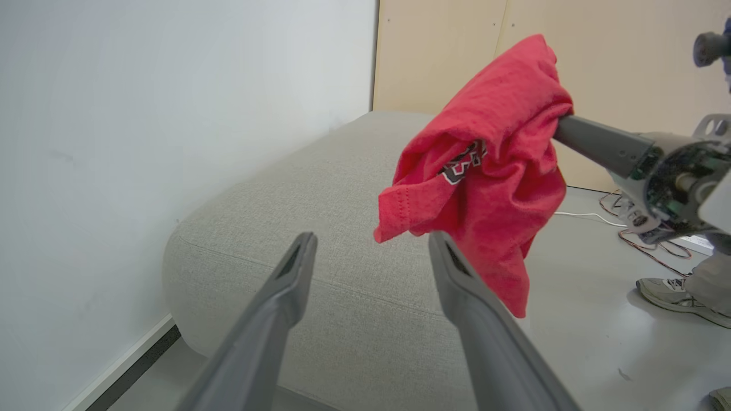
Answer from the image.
<question>distance from camera to point column 110, row 230?</question>
<answer>43.6 cm</answer>
<question>Identify whichever of point column 637, row 89 and point column 151, row 15 lies farther from the camera.</question>
<answer>Point column 637, row 89</answer>
<question>How far away from the viewer does point column 370, row 362 sit?</question>
<answer>33.9 cm</answer>
<question>Guess how far point column 486, row 246 is from the lens.</question>
<answer>17.2 cm</answer>
<question>Tell me the distance from the camera to point column 430, row 81.</question>
<answer>137.3 cm</answer>
<question>I'm wondering how far point column 110, row 230 is from point column 370, row 362.</question>
<answer>46.0 cm</answer>
<question>distance from camera to point column 103, row 98?</question>
<answer>38.7 cm</answer>
<question>need distance point column 103, row 98 to point column 486, row 246</question>
<answer>54.3 cm</answer>
